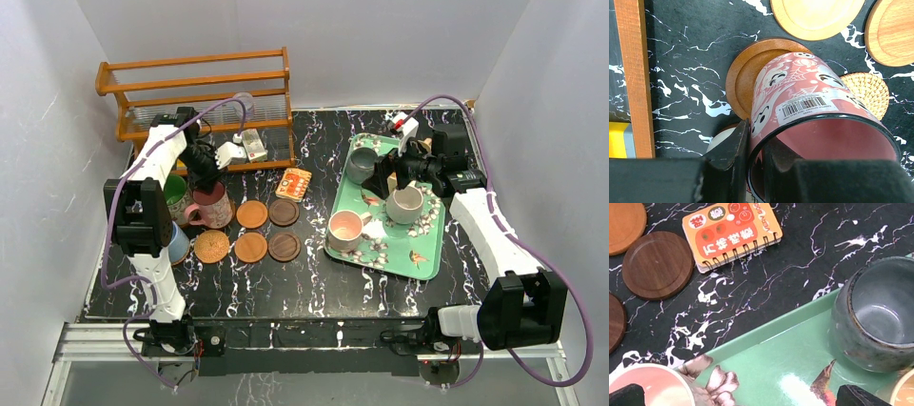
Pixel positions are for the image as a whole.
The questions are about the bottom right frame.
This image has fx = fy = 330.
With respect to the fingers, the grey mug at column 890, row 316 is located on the right.
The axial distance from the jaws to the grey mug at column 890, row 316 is 16 cm.
